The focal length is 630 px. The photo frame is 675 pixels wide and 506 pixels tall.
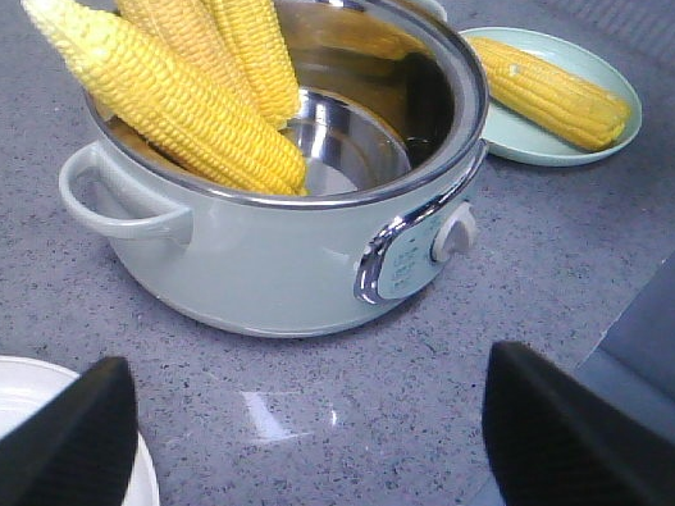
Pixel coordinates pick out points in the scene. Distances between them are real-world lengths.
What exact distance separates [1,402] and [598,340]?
37.5 centimetres

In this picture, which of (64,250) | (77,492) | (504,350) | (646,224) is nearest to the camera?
(77,492)

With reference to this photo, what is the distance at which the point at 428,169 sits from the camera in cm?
33.4

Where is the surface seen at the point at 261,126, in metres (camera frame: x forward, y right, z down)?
(0.364, -0.044, -0.073)

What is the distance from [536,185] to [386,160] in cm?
15.4

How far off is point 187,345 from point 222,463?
79mm

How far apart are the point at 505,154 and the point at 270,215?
0.942 ft

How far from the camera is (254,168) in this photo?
1.182 feet

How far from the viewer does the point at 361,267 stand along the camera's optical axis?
1.117 ft

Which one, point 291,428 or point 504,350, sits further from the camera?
point 291,428

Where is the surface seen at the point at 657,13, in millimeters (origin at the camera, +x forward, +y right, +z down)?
(767, 379, -285)

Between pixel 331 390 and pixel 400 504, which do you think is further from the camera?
pixel 331 390

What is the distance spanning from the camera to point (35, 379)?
0.35 m

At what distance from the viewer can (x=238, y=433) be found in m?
0.37

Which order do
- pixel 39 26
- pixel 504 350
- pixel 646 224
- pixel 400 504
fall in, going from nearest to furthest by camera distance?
pixel 504 350
pixel 39 26
pixel 400 504
pixel 646 224

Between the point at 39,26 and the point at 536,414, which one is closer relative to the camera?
the point at 536,414

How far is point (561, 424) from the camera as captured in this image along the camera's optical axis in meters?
0.09

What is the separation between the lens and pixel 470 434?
1.267 feet

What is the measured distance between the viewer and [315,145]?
47.7 centimetres

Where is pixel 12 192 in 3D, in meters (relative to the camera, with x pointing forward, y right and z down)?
(0.464, -0.243, -0.045)

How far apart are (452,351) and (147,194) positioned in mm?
223

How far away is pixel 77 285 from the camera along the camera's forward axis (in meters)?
0.42

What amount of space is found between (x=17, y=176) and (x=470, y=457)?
1.247ft
